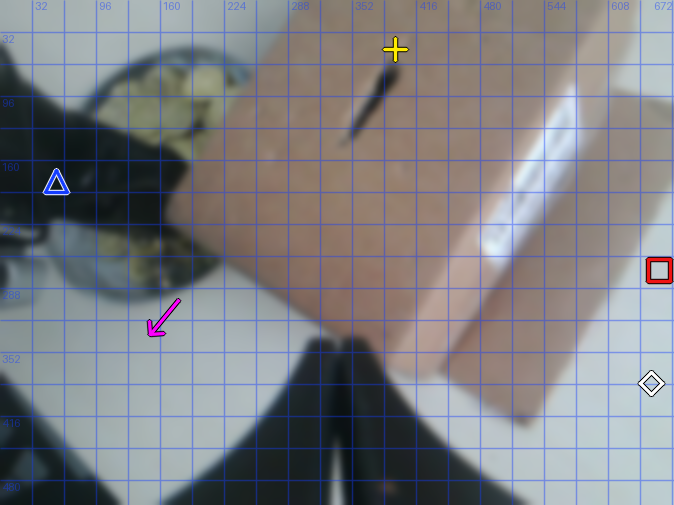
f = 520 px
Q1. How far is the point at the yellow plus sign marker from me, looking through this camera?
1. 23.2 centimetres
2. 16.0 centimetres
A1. 1. 23.2 centimetres

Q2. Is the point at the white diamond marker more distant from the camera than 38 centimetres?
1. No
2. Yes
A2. 1. No

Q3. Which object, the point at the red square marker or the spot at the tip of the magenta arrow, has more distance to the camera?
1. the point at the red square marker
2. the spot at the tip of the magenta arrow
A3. 2. the spot at the tip of the magenta arrow

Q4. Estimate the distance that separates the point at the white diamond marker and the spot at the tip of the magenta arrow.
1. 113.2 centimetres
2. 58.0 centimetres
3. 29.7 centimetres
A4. 3. 29.7 centimetres

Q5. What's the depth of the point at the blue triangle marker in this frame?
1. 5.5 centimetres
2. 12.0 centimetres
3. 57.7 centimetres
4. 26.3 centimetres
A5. 4. 26.3 centimetres

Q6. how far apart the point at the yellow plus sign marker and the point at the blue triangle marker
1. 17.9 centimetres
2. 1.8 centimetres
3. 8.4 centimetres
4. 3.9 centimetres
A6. 1. 17.9 centimetres

